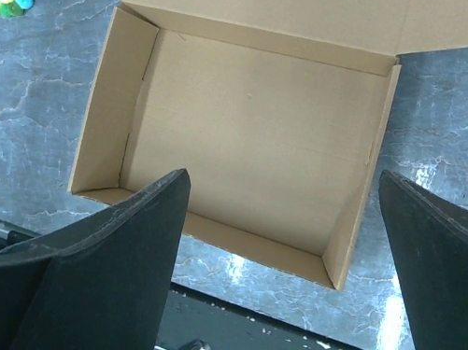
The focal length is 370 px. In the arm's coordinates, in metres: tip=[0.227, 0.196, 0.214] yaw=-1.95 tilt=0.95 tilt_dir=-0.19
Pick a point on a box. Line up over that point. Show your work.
Box: at (265, 18)
Going straight down, the gripper lands at: (339, 160)
Error right in the picture ≈ -0.052 m
Error up in the picture ≈ 0.119 m
Picture right, in the arm's axes = (cos(yaw), sin(yaw)) = (cos(-1.95), sin(-1.95)) = (-0.370, -0.929)
Picture up, in the arm's axes = (-sin(yaw), cos(yaw)) = (0.929, -0.370)
Move = error right × picture right + error up × picture up = -0.052 × (-0.370, -0.929) + 0.119 × (0.929, -0.370) = (0.130, 0.004) m
New position = tip + move = (0.227, 0.196) + (0.130, 0.004) = (0.357, 0.200) m
Length of the move = √(0.130² + 0.004²) = 0.130 m
Lined up before moving (within 0.02 m)? 0.130 ≥ 0.02, so no
